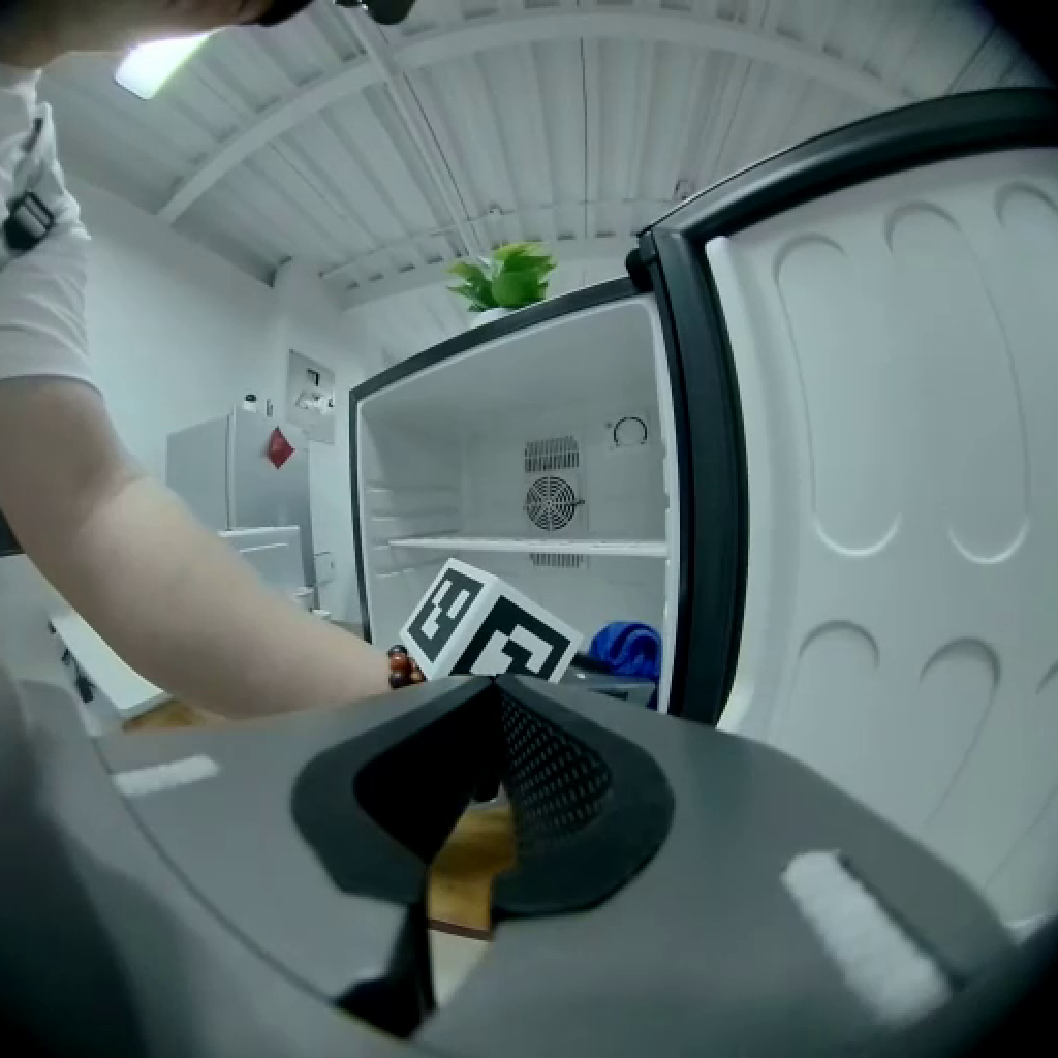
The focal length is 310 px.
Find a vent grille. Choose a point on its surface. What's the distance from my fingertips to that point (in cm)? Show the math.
Where the fingertips would meet: at (476, 669), depth ≈ 10.7 cm
Vent grille: at (556, 453), depth ≈ 46.3 cm
Ahead = object depth - fingertip depth = 46.3 - 10.7 = 35.6 cm
Right of the fingertips ≈ 9.9 cm
Down from the fingertips ≈ -15.7 cm
Total distance = sqrt(ahead^2 + right^2 + down^2) = sqrt(35.6^2 + 9.9^2 + (-15.7)^2) = 40.1 cm
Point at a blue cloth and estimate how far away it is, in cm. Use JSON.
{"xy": [625, 647], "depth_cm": 24.0}
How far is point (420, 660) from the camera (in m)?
0.16
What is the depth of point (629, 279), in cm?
19.4
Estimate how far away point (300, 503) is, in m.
1.46
